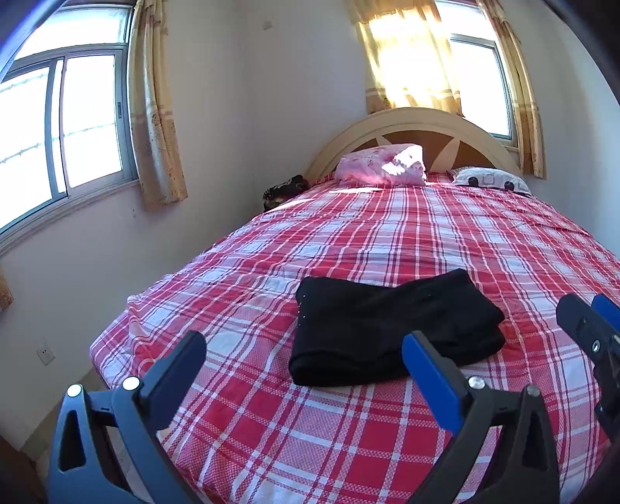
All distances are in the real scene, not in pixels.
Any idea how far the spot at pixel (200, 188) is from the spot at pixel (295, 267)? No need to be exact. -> Approx. 1.35 metres
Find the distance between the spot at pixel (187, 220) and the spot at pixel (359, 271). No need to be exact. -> Approx. 1.36 metres
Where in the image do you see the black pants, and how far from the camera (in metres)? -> (395, 330), 0.26 metres
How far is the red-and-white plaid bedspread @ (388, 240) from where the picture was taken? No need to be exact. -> Approx. 0.54 metres
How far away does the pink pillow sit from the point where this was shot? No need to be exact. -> Approx. 1.22 metres
